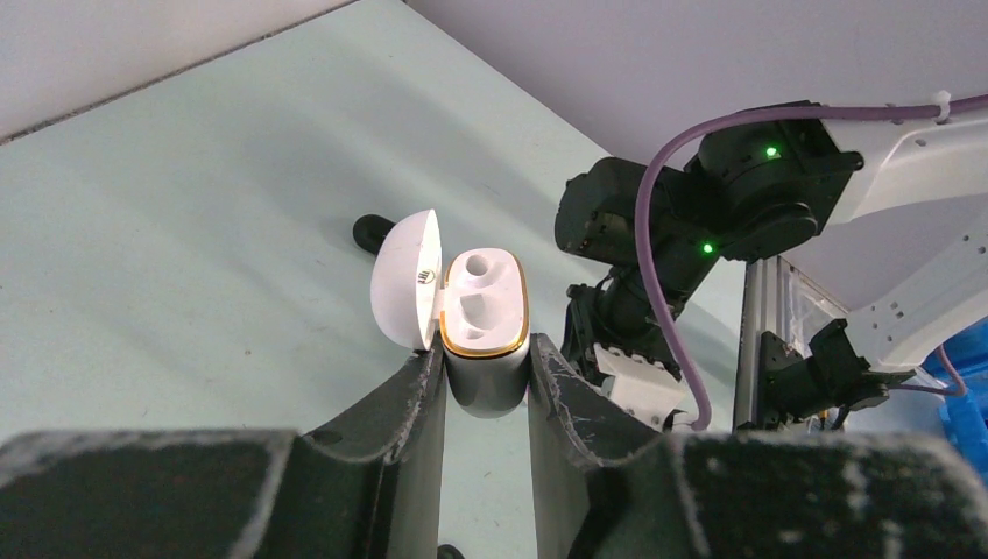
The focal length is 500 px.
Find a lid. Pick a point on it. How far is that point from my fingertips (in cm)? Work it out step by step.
Where the fingertips would meet: pixel (492, 344), depth ≈ 14.9 cm
Lid: pixel (406, 274), depth ≈ 12.3 cm
Ahead = object depth - fingertip depth = 12.3 - 14.9 = -2.6 cm
Right of the fingertips ≈ -2.1 cm
Down from the fingertips ≈ -2.0 cm
Distance = √(ahead² + right² + down²) = √((-2.6)² + (-2.1)² + (-2.0)²) = 3.9 cm
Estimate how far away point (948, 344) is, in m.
0.815
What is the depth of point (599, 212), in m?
0.319
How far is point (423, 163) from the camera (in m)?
0.586
